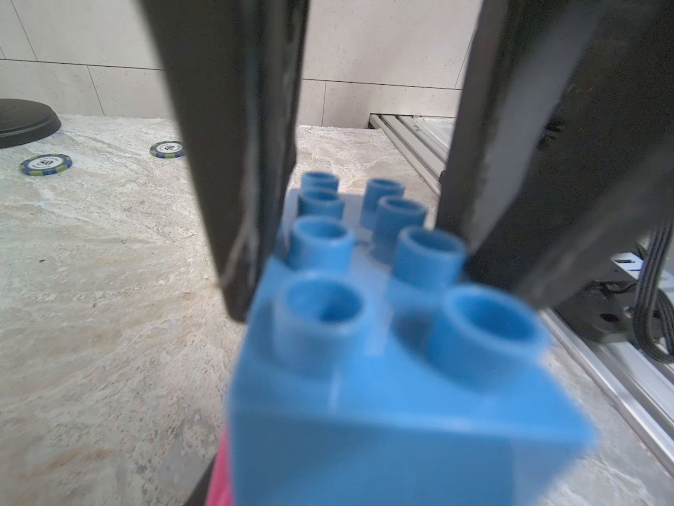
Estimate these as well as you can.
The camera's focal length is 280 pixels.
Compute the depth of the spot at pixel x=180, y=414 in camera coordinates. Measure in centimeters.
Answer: 10.9 centimeters
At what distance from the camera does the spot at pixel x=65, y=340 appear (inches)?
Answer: 4.8 inches
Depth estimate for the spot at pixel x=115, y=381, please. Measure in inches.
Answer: 4.5 inches
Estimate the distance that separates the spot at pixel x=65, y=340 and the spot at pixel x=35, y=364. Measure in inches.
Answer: 0.5 inches
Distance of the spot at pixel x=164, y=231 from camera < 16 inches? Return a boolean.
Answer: true
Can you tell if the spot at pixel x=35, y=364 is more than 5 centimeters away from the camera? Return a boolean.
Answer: true
